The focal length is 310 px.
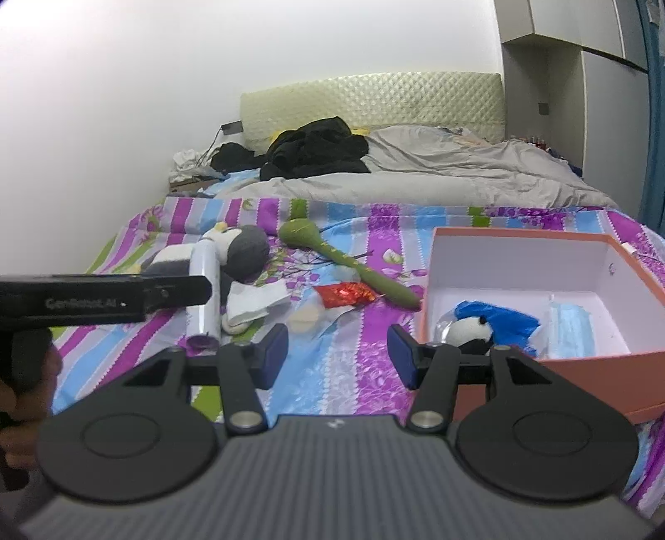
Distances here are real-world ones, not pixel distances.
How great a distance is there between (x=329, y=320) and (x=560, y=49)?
218.9 cm

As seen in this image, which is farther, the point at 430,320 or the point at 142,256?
the point at 142,256

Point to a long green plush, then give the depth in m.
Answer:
(344,261), 0.623 m

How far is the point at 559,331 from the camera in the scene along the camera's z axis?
33.4 cm

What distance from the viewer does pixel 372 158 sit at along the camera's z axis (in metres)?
1.184

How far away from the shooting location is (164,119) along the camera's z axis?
173.7 centimetres

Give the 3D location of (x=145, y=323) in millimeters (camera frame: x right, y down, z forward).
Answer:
(-383, 130, 526)

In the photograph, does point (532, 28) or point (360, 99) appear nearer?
point (532, 28)

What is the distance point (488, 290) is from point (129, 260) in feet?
3.246

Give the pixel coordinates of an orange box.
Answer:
(582, 374)

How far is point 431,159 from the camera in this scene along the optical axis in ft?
3.568

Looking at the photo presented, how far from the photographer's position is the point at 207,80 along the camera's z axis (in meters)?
1.946

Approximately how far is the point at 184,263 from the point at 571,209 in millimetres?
1005

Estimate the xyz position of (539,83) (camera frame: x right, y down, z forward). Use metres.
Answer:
(1.460, -1.263, 1.595)

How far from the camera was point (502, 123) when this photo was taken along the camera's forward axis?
1.760 metres

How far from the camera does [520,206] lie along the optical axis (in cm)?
73.7

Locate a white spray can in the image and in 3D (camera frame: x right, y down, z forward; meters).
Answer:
(204, 320), at (-0.211, 0.098, 0.457)

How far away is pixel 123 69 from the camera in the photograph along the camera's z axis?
4.117ft

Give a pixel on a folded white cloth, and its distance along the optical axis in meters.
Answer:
(253, 305), 0.527 meters

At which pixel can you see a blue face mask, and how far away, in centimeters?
(570, 327), 33.0 centimeters

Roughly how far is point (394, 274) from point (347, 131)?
37.73 inches

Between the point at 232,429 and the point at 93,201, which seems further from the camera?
the point at 93,201

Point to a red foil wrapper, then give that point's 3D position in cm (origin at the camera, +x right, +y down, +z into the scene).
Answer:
[342,294], at (1.1, 6.0, 52.3)
